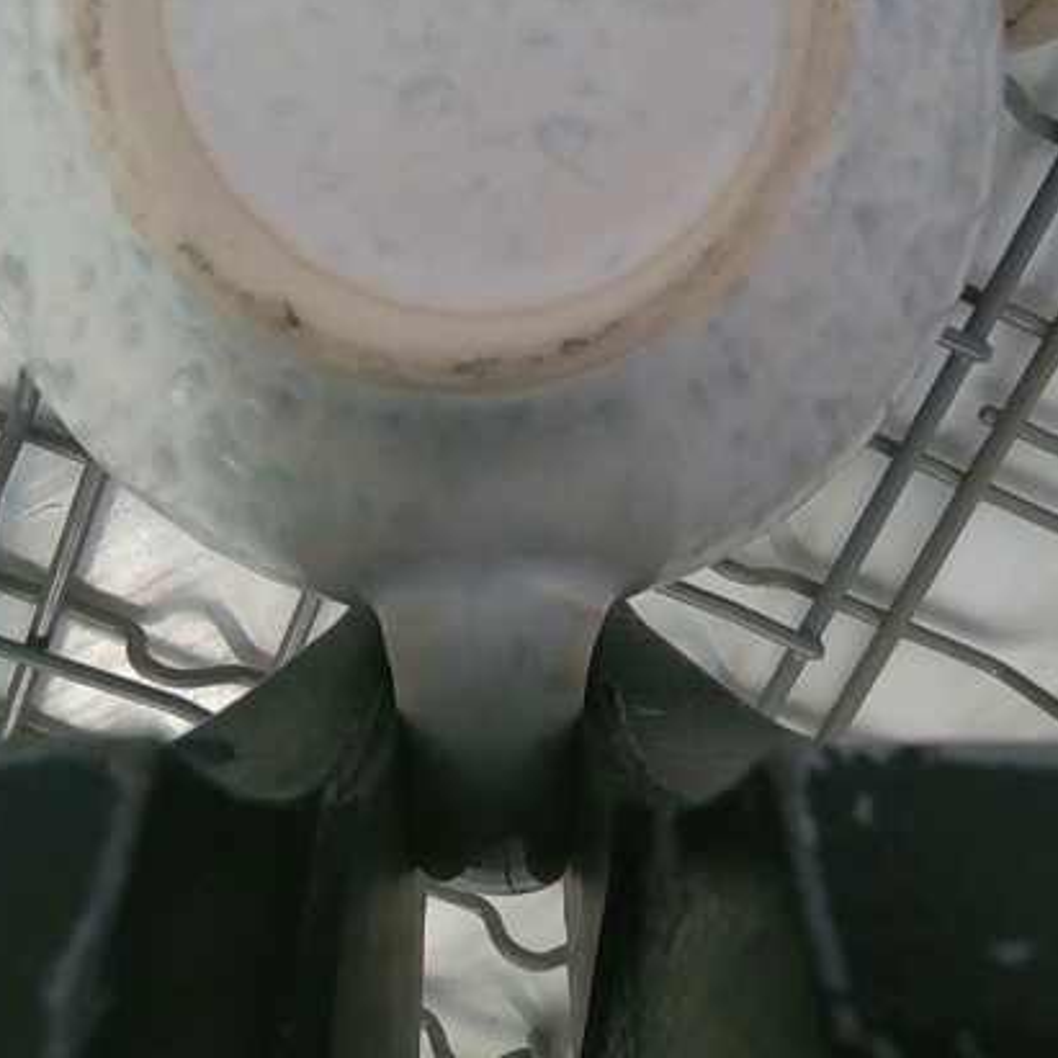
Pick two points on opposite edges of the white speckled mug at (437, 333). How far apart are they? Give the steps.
Real size ~ 8.6 cm
Edge pixels: (16, 333), (938, 333)
Size in pixels = 938 - 16 = 922 px
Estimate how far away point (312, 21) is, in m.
0.079
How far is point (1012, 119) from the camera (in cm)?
16.0
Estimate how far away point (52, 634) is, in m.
0.182
